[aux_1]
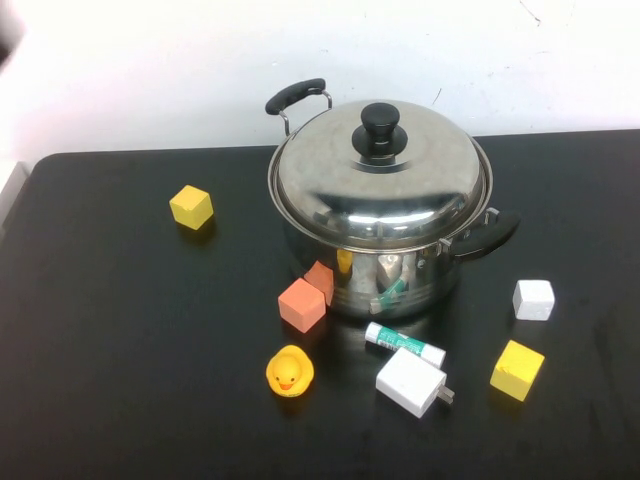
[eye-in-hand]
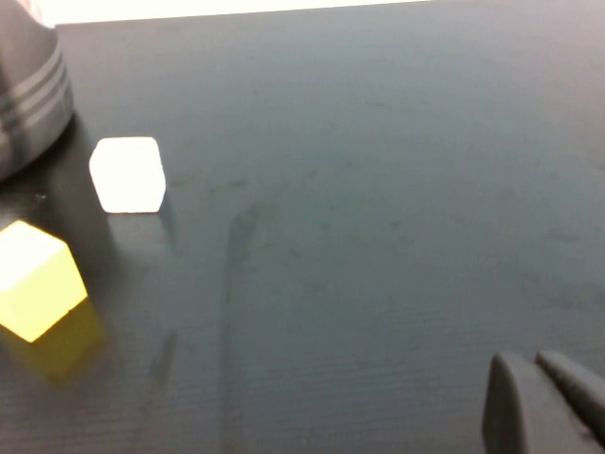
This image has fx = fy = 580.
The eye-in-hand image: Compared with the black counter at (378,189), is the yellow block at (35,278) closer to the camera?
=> yes
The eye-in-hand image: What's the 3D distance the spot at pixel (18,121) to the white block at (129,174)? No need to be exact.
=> About 9 centimetres apart.
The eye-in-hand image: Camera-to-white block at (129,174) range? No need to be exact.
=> 36 centimetres.
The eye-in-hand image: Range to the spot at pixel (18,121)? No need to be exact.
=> 39 centimetres or so.
